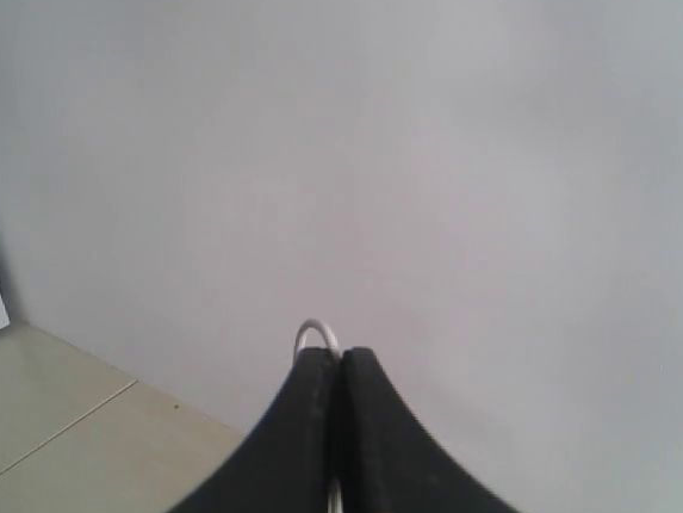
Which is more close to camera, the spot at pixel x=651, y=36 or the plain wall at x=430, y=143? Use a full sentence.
Between the spot at pixel x=651, y=36 and the plain wall at x=430, y=143, the one more in the foreground is the spot at pixel x=651, y=36.
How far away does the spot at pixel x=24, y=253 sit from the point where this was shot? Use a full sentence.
The spot at pixel x=24, y=253 appears at a camera distance of 114.3 cm.
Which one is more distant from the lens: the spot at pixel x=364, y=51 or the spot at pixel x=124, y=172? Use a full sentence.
Depth comparison of the spot at pixel x=364, y=51 and the spot at pixel x=124, y=172: the farther is the spot at pixel x=124, y=172.
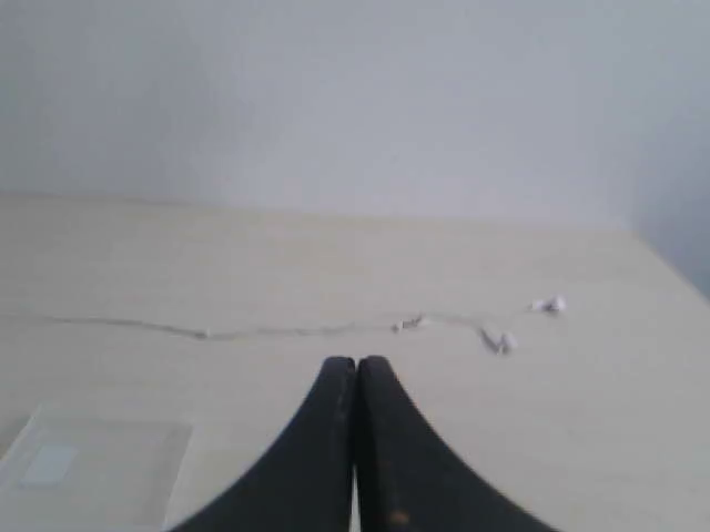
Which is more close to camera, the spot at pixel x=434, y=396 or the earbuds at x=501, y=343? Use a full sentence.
Between the spot at pixel x=434, y=396 and the earbuds at x=501, y=343, the one more in the foreground is the spot at pixel x=434, y=396.
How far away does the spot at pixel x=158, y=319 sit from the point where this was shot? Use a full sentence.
The spot at pixel x=158, y=319 appears at a camera distance of 48.4 cm.
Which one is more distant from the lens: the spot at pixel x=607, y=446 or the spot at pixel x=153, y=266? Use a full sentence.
Depth comparison of the spot at pixel x=607, y=446 and the spot at pixel x=153, y=266: the farther is the spot at pixel x=153, y=266.
